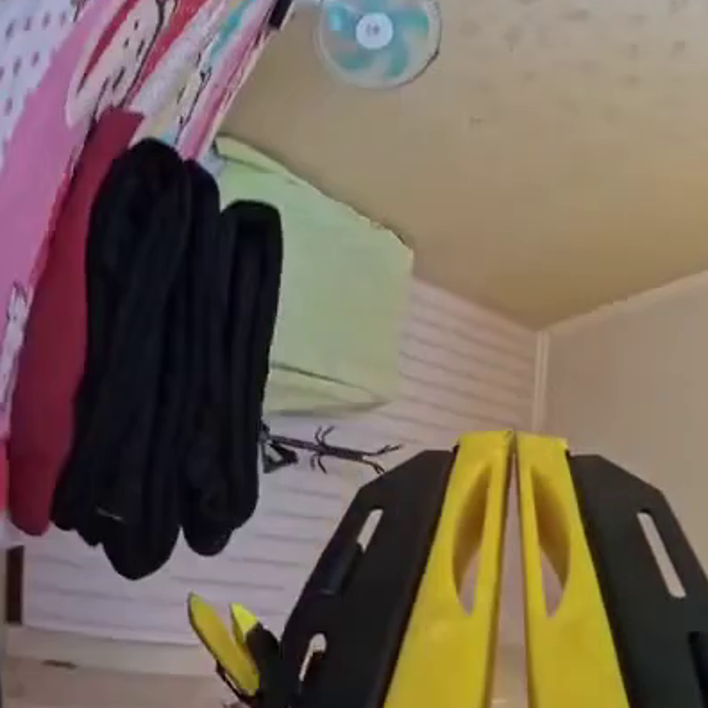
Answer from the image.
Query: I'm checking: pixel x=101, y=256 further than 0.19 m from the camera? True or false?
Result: true
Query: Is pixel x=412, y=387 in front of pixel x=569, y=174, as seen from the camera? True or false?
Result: false
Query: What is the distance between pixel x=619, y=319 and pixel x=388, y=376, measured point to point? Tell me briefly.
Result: Just about 1.45 m.
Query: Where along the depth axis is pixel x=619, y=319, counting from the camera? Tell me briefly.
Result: Pixel x=619, y=319 sits about 2.75 m away.
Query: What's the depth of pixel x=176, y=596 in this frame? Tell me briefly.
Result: About 2.37 m.
